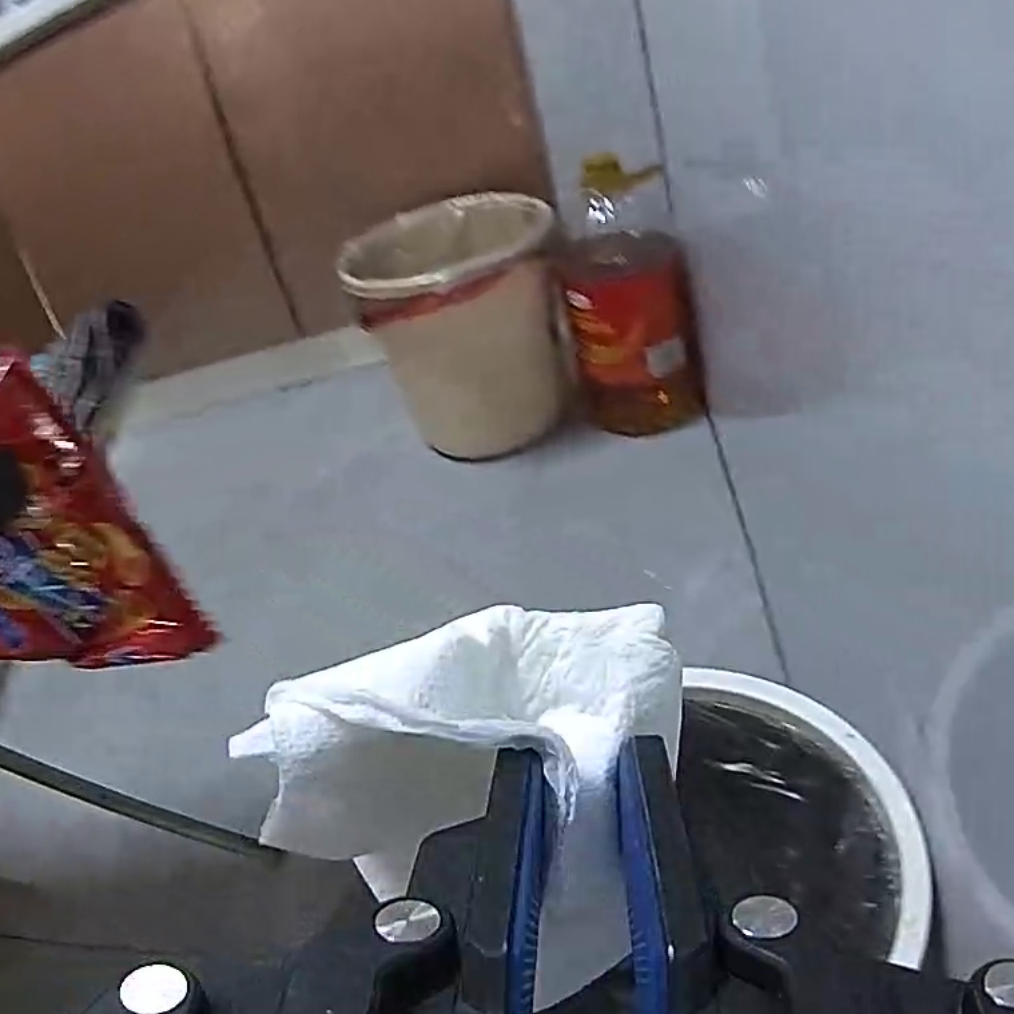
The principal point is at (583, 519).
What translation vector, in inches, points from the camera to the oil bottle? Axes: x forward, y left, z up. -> (36.2, -2.1, 12.6)
